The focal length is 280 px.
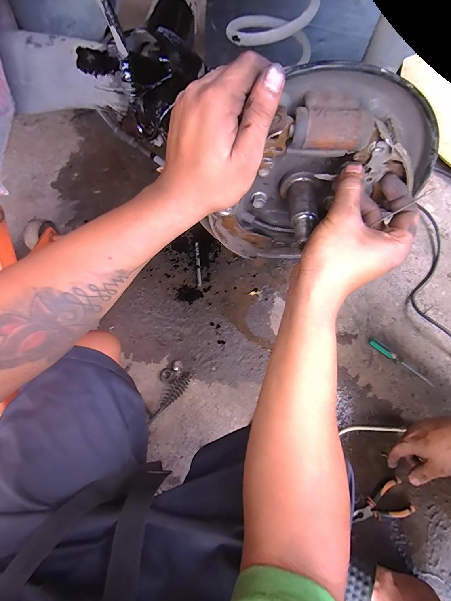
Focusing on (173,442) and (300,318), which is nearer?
(300,318)

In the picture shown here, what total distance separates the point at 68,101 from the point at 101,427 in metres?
0.43

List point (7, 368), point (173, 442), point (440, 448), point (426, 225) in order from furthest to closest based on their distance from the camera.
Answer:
point (426, 225) > point (173, 442) > point (440, 448) > point (7, 368)

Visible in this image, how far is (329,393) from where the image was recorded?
23.7cm

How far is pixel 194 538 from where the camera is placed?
1.023ft

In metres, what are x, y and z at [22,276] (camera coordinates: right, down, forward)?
(-0.150, -0.018, 0.209)

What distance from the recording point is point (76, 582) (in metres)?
0.28

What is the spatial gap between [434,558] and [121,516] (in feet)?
2.22

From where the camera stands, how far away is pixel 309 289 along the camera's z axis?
241 millimetres

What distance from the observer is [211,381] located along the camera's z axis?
0.71m

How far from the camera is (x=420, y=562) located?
0.57 m

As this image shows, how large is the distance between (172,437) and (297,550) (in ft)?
1.64

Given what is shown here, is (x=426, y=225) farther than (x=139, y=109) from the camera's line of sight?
Yes

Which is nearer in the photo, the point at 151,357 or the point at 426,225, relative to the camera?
the point at 151,357

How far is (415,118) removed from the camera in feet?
0.75

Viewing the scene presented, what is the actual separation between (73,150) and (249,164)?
1.13 m

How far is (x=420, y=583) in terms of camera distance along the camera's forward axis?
21.20 inches

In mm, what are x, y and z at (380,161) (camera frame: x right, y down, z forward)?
(135, -120, 245)

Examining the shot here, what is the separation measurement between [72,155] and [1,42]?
2.544 ft

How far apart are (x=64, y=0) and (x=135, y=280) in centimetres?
55.3

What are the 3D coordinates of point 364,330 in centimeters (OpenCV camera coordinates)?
(37.4, 8.0, 75.8)

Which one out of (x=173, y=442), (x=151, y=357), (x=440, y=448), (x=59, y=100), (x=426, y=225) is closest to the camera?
(x=59, y=100)

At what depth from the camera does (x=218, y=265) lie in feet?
2.73
